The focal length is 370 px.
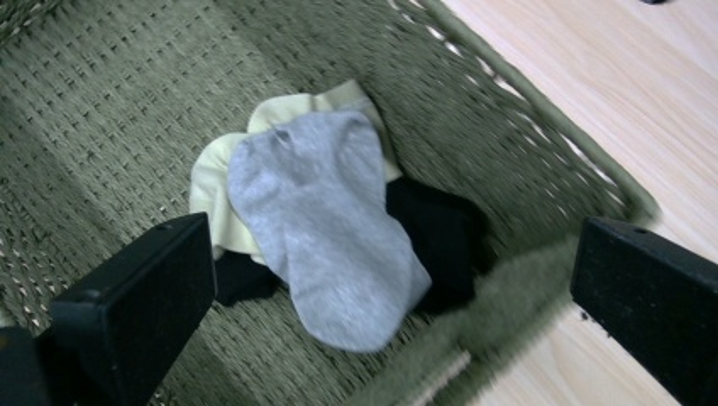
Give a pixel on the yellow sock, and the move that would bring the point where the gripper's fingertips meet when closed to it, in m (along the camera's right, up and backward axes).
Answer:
[210,173], offset (-0.109, 0.026, -0.136)

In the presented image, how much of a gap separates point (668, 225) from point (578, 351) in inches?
4.31

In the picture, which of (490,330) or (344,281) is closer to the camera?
(490,330)

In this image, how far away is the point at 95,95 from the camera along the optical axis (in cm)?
28.1

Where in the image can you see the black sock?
(432,232)

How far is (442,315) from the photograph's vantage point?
9.19 inches

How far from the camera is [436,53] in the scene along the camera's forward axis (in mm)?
179

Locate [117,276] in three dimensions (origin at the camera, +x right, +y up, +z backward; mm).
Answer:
(-40, -12, -61)

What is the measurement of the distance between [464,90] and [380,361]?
17.7 centimetres

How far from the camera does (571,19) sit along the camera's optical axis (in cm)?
28.3

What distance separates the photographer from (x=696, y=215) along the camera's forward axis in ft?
0.845

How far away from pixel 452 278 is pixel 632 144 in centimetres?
18.1

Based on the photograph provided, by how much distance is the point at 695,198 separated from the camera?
25.9 centimetres

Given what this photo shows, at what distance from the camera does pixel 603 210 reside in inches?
6.28

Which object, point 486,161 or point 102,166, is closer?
point 486,161

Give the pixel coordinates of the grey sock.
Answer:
(327, 229)

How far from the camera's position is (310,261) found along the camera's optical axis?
20.8cm

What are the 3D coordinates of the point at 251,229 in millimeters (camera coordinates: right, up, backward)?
(-66, -16, -227)

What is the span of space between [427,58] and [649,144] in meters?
0.196

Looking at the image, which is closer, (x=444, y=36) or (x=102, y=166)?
(x=444, y=36)
